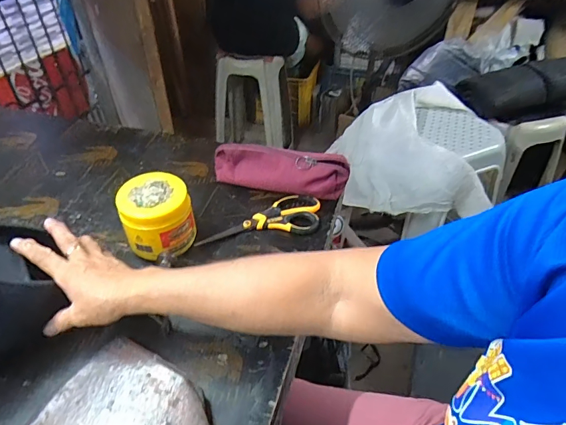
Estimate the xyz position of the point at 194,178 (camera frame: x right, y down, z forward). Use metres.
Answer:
(-0.159, -0.061, 0.714)

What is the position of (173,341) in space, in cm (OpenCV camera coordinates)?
(-12.9, 15.2, 46.7)

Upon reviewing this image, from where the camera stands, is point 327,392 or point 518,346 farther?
point 327,392

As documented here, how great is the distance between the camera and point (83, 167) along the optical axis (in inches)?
29.27

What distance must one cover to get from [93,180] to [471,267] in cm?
65.5

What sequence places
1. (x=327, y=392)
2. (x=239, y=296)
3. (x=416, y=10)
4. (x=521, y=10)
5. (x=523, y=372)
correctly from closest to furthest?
(x=523, y=372)
(x=239, y=296)
(x=327, y=392)
(x=416, y=10)
(x=521, y=10)

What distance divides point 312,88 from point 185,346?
1812 millimetres

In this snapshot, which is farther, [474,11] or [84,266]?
[474,11]

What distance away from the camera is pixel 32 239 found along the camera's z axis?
45.2cm

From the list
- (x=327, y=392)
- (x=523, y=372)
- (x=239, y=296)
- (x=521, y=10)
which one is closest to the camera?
(x=523, y=372)

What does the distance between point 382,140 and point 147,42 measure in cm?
87.0

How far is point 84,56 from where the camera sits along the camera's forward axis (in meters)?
2.055

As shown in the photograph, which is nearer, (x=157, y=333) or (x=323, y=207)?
(x=157, y=333)

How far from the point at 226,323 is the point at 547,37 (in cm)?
174.3

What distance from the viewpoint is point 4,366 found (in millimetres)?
440

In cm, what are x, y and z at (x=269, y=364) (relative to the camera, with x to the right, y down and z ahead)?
(-1.6, 17.0, 44.6)

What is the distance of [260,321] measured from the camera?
0.395 meters

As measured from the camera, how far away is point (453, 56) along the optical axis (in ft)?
4.577

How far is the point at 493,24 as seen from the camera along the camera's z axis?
1.424 m

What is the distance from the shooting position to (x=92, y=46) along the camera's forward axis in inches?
80.14

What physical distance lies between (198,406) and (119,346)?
11.8 cm

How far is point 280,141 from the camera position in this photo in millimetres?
2096

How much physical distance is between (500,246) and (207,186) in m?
0.516
